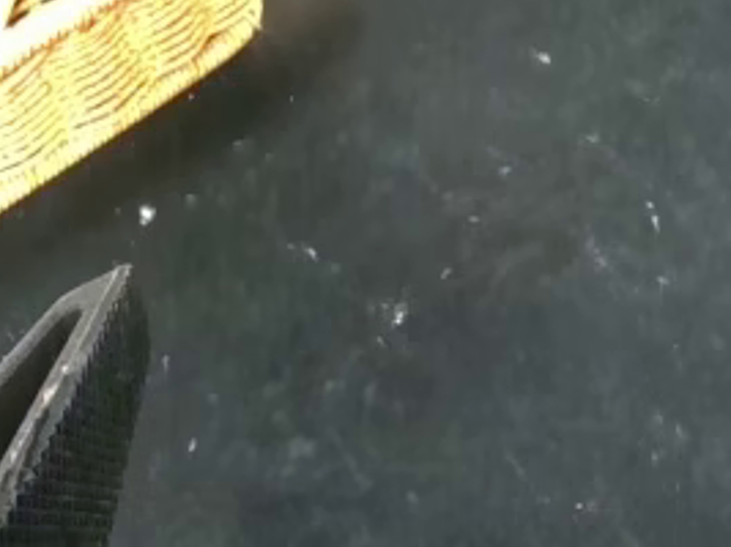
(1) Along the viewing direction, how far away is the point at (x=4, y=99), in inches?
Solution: 10.4 inches
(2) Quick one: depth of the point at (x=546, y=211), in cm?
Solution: 31.5 centimetres
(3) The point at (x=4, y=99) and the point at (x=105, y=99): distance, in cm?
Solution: 4.1 centimetres
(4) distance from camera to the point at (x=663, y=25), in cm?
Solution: 34.9 centimetres
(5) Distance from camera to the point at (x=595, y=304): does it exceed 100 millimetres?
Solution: Yep
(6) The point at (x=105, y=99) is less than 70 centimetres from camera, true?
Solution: Yep
